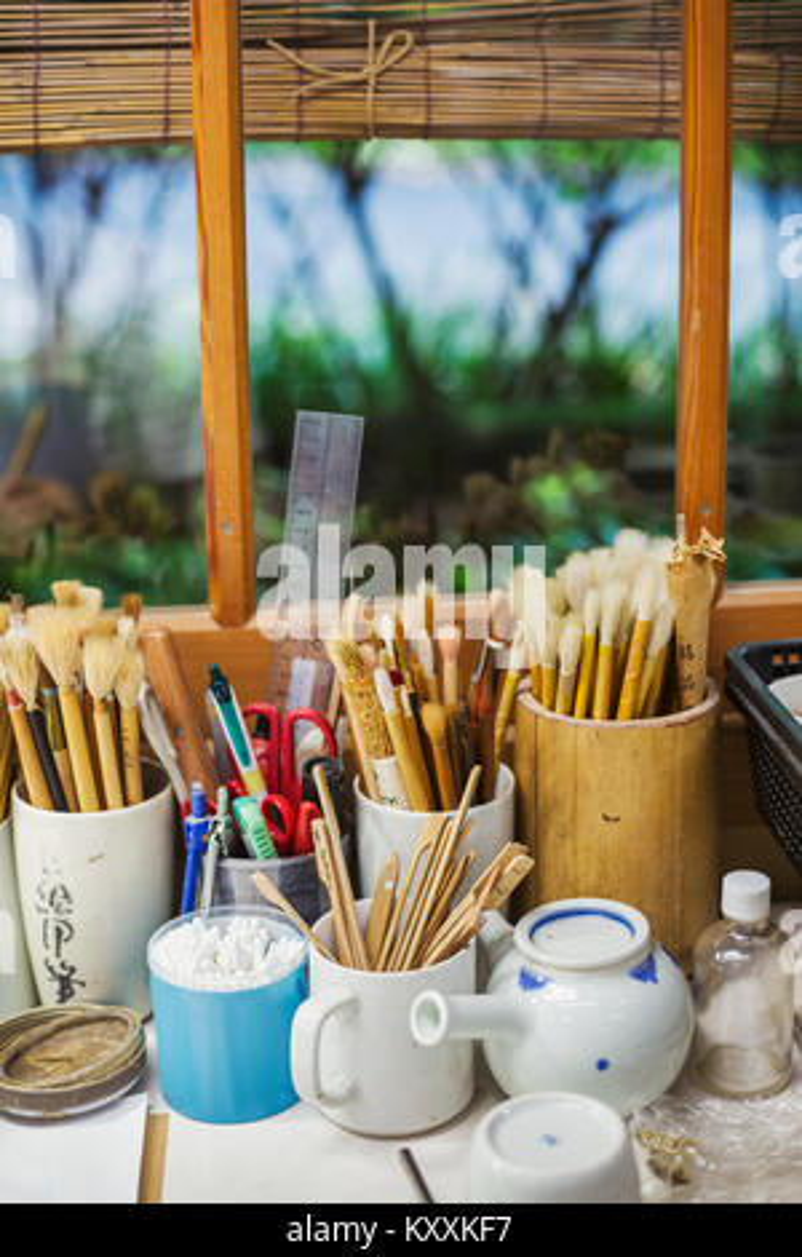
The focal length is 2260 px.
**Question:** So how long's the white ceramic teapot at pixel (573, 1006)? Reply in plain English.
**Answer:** It's 14 cm long.

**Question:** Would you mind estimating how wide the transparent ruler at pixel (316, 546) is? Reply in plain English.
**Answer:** Just about 4 cm.

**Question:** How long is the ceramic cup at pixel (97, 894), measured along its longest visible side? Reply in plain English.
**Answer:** around 13 cm

